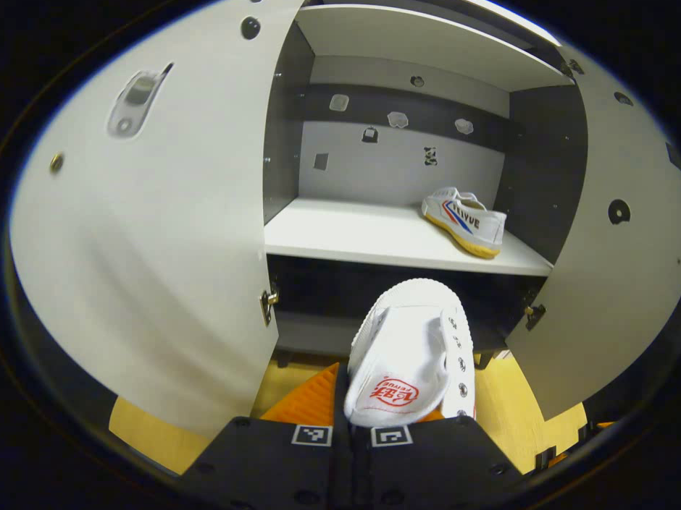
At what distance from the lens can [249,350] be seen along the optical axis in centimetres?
25.9

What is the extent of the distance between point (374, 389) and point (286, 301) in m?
0.379

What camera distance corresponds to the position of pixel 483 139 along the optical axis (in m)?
0.390

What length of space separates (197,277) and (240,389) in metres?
0.185

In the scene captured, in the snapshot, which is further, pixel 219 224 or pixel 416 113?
pixel 416 113

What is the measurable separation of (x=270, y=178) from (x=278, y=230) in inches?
3.38

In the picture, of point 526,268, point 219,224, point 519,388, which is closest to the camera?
point 219,224

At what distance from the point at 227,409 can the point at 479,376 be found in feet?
1.651

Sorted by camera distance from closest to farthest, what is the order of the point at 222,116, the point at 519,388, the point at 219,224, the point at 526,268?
1. the point at 222,116
2. the point at 219,224
3. the point at 526,268
4. the point at 519,388

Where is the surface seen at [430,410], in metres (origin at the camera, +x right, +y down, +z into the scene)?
(0.039, 0.078, 0.074)

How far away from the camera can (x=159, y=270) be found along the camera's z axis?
0.362ft

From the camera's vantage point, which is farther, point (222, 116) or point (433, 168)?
point (433, 168)

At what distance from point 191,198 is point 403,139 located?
1.442ft

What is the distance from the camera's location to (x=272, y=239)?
0.288m

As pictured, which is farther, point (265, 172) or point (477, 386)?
point (477, 386)

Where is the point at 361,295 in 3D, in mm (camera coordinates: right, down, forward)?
(45, 98, 481)

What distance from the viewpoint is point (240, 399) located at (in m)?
0.219

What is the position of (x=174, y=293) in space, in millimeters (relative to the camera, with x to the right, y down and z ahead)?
(-113, 29, 126)

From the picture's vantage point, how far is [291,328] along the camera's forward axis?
1.258ft

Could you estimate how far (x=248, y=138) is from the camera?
0.187 metres

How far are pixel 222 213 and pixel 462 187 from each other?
1.615 feet

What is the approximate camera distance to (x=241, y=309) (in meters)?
0.236

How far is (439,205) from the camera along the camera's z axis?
0.369 meters
